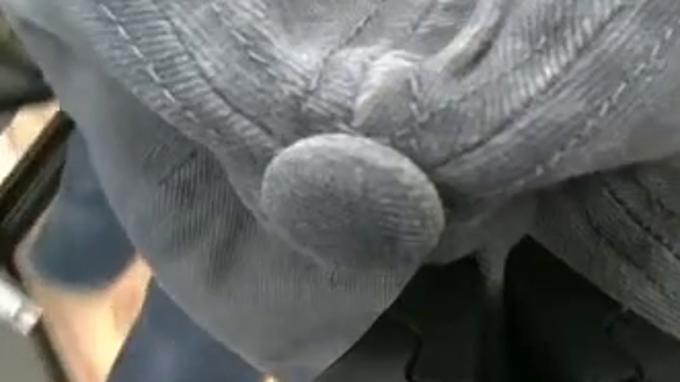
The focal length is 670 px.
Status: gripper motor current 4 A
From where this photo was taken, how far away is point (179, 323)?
0.514 meters

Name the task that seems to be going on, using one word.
Grasping

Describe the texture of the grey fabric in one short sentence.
It has fine parallel ridges, like corduroy.

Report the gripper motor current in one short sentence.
The gripper motor current is 4 A.

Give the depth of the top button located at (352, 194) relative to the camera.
0.081 meters

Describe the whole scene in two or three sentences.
A grey fabric item with a round, cloth-covered button fills most of the view, close to the camera. Black parts that look like the gripper are visible below it. Blurry dark blue shapes and a light brown surface show in the background at the left.

